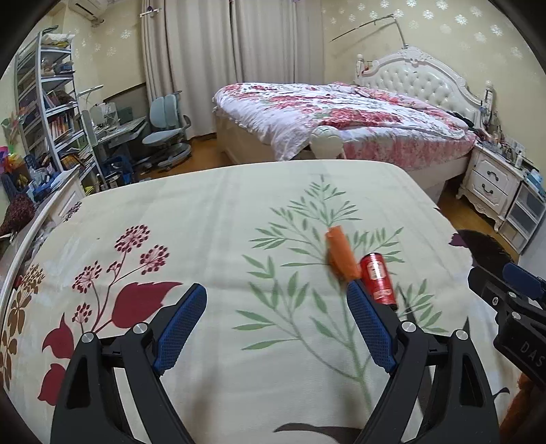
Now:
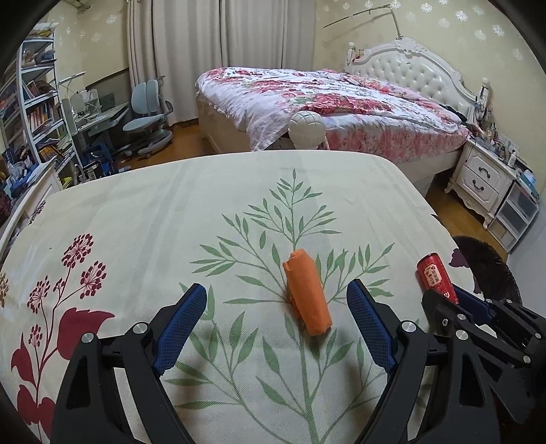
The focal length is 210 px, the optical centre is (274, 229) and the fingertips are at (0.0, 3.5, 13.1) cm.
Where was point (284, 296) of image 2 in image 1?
[326, 260]
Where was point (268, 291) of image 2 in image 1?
[313, 258]
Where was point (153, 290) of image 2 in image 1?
[218, 262]
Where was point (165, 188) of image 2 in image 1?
[213, 188]
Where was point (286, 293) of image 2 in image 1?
[327, 259]
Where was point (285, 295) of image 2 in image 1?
[326, 260]
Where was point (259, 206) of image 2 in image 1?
[298, 201]
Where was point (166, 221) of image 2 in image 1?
[221, 213]
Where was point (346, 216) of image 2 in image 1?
[365, 209]
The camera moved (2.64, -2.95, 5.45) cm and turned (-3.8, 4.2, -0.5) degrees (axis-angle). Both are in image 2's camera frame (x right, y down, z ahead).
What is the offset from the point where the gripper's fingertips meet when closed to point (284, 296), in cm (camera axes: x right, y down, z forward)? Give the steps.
Match in image 1: (326, 260)
Lens distortion: small
With the camera's turn undone = (326, 260) rotated by (3.8, -4.2, 0.5) degrees = (309, 246)
Disparity in y = 246 − 296 = -50 px
Pixels from centre = 246 − 229 = 17 px
Depth = (focal length × move down − pixels from centre × move ahead) / disparity = (210 × (-2.95) − 17 × 5.45) / (-50) = (-619.5 − 92.65) / (-50) = -712.15 / (-50) = 14.2 cm
Right of the camera = (x − centre x) × depth / focal length = (284 − 274) × 14.2 / 210 = 0.7 cm
Down from the camera = (y − centre y) × depth / focal length = (296 − 229) × 14.2 / 210 = 4.5 cm
From the fingertips = (right, down, depth) − fingertips = (0.7, 4.5, 14.2) − (0.0, 3.5, 13.1) = (0.7, 1.0, 1.1) cm
Between the fingers? maybe
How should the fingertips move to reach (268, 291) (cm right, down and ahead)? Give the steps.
Match in image 1: (313, 258)
Lens distortion: small
With the camera's turn undone = (313, 258) rotated by (3.8, -4.2, 0.5) degrees = (297, 244)
Disparity in y = 244 − 291 = -47 px
Pixels from centre = 244 − 229 = 15 px
Depth = (focal length × move down − pixels from centre × move ahead) / disparity = (210 × (-2.95) − 15 × 5.45) / (-47) = (-619.5 − 81.75) / (-47) = -701.25 / (-47) = 14.9 cm
Right of the camera ≈ -0.4 cm
Down from the camera ≈ 4.6 cm
From the fingertips = (right, down, depth) − fingertips = (-0.4, 4.6, 14.9) − (0.0, 3.5, 13.1) = (-0.4, 1.1, 1.8) cm
Between the fingers? no
